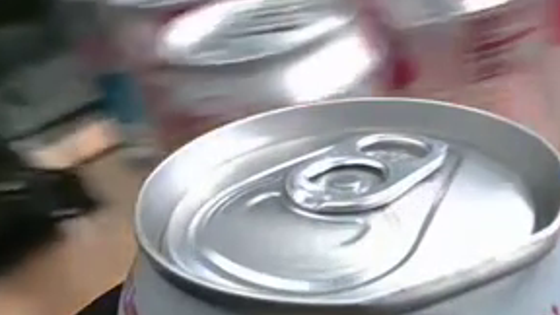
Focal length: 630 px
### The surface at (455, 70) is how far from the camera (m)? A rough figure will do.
0.20

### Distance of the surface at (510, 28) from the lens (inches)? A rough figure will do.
7

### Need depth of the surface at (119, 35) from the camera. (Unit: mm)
240

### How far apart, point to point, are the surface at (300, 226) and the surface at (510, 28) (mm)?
141

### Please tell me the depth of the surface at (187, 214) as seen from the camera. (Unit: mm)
82

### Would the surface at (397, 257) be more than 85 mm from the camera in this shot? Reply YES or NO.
NO

